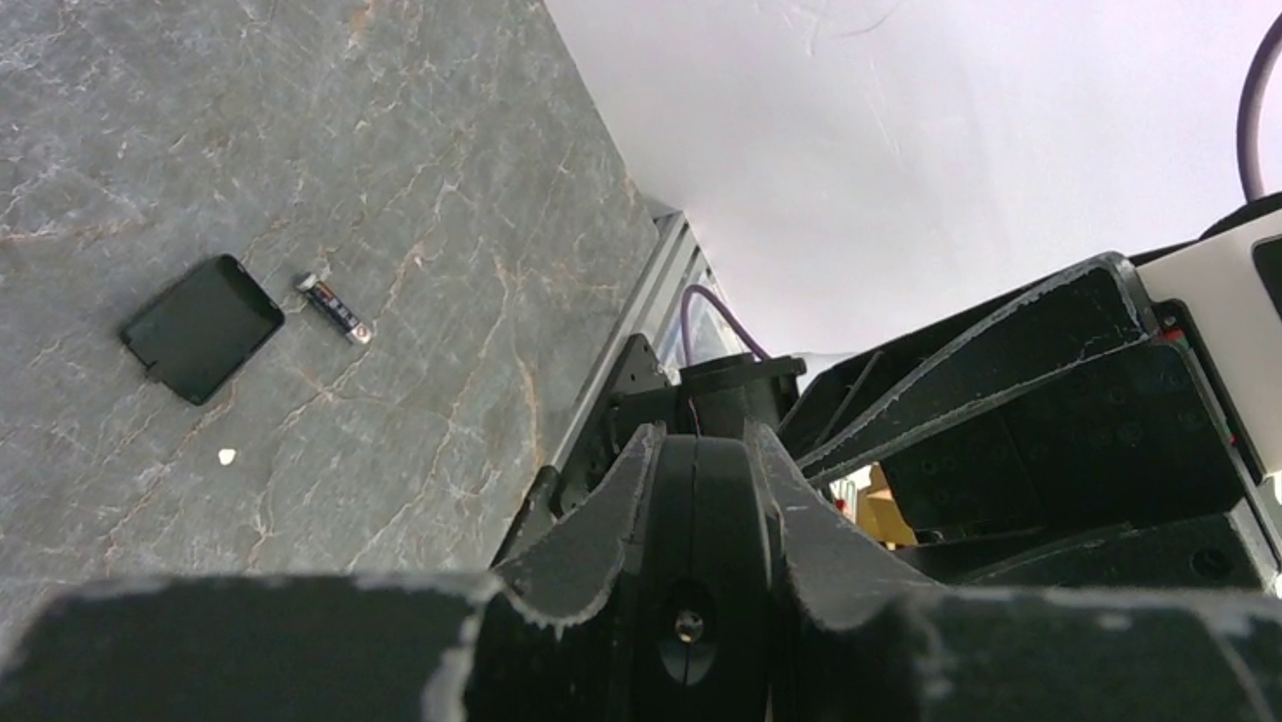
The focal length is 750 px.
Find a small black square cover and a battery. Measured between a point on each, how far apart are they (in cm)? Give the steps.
Small black square cover: at (210, 320), depth ≈ 30.3 cm
Battery: at (318, 294), depth ≈ 35.1 cm
Difference across the image ≈ 2.3 cm
Depth difference = 35.1 - 30.3 = 4.8 cm
Distance = √(difference across the image² + depth difference²) = √(2.3² + 4.8²) = 5.3 cm
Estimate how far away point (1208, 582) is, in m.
0.171
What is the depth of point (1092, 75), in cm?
64.4
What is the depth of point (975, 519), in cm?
21.7
